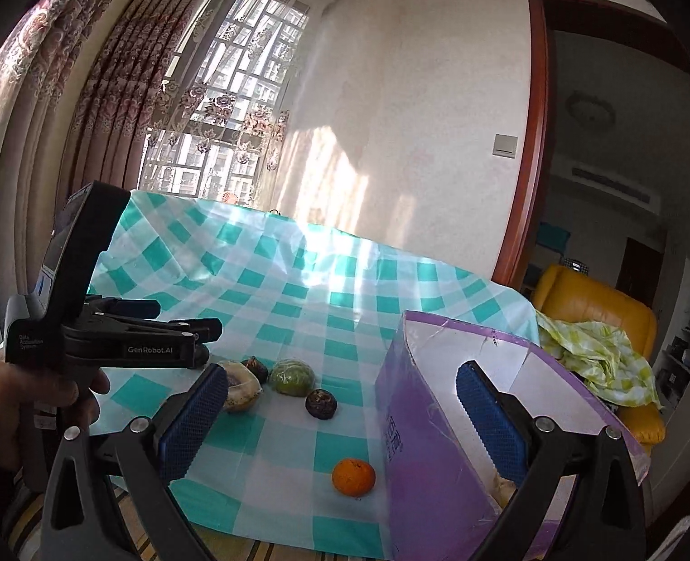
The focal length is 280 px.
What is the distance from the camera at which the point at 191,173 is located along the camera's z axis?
4.030ft

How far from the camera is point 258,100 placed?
48.84 inches

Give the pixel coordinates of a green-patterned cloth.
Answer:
(603, 357)

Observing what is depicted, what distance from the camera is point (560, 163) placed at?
121.33 inches

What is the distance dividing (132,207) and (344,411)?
551 mm

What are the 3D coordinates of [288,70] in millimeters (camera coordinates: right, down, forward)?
(-325, -1231, 1277)

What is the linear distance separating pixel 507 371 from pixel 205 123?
1523mm

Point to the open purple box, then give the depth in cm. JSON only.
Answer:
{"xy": [431, 439], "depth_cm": 15.8}

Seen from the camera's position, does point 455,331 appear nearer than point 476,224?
Yes

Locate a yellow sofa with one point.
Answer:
[589,303]

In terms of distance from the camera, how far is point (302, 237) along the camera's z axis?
73.6 cm

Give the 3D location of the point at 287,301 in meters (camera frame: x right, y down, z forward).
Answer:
(-0.127, 0.046, 0.601)

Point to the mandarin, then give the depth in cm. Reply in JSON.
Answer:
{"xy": [354, 476], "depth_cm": 18.9}

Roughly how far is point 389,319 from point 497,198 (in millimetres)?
595

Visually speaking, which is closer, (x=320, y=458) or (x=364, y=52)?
(x=320, y=458)

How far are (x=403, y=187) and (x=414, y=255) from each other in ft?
1.59

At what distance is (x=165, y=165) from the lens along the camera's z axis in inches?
42.47

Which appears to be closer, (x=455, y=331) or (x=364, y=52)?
(x=455, y=331)

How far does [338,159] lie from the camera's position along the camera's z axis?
1208 mm

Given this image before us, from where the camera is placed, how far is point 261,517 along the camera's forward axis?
14.6 centimetres

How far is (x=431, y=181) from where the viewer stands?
1.02 m
